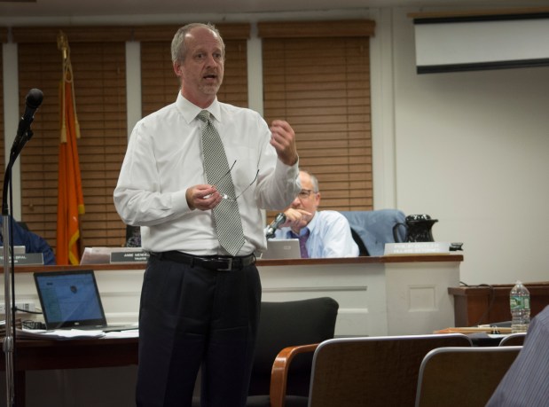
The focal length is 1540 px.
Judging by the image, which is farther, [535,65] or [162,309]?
[535,65]

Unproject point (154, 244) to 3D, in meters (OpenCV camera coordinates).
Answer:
(-0.32, 0.11, 4.09)

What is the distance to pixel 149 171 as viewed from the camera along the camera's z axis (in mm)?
4190

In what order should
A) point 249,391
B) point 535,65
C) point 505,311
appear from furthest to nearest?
point 535,65
point 505,311
point 249,391

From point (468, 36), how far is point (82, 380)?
5.34 meters

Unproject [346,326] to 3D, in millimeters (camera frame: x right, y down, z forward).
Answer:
(313, 537, 6715)

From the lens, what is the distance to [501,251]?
38.0 feet

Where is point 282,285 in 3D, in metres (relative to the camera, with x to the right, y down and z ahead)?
(0.04, 0.36, 6.76)

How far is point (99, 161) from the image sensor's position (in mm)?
11527

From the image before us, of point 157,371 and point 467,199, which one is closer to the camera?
point 157,371

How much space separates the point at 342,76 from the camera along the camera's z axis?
11.7 m

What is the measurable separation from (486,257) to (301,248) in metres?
3.13

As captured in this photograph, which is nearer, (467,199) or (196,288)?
(196,288)

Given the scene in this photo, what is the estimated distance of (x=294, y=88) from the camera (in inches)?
459

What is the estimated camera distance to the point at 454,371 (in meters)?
3.22

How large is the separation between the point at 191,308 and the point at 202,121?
0.63 meters

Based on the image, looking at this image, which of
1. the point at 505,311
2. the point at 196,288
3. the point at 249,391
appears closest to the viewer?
the point at 196,288

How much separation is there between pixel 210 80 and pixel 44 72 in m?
7.49

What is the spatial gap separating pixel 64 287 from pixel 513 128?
634 cm

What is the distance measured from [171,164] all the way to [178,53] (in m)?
0.34

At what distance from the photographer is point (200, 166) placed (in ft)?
13.8

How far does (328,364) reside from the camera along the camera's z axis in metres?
3.67

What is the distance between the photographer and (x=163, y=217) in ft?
13.1
